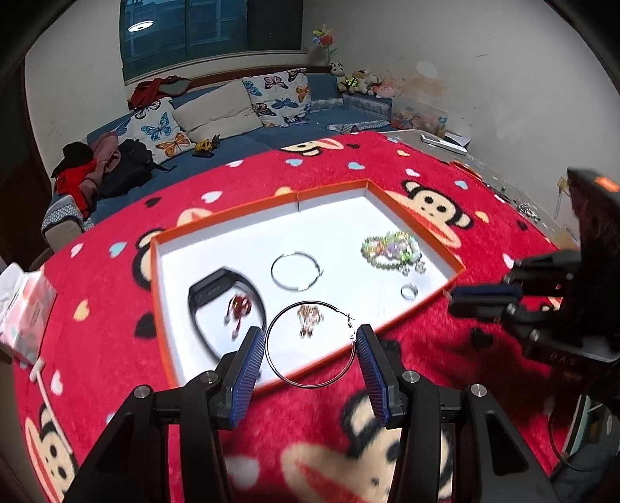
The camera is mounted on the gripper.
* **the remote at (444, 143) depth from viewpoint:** 58 centimetres.
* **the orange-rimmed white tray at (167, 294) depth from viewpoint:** 21 centimetres.
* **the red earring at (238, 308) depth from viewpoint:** 20 centimetres.
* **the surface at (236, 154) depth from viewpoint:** 118 centimetres.
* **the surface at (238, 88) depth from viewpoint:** 131 centimetres.
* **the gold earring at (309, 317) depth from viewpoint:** 21 centimetres.
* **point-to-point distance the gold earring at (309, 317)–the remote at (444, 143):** 71 centimetres.
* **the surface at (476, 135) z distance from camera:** 134 centimetres.
